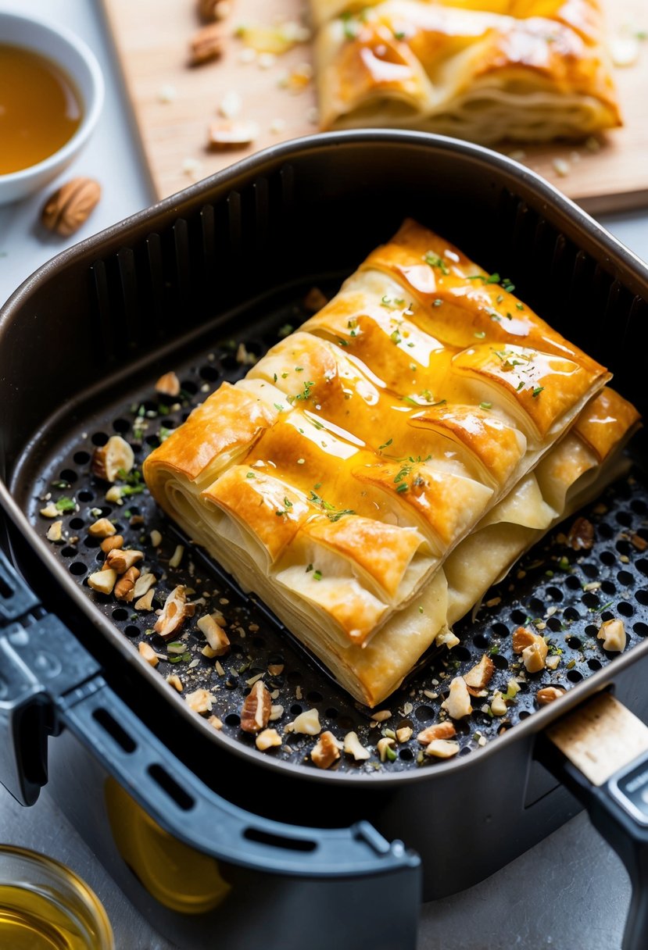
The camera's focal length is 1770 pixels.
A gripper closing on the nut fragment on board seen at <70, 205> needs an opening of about 1.8 centimetres.
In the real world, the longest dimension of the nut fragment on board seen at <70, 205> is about 2.8 centimetres.
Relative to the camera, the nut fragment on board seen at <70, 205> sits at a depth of 73.6 centimetres.
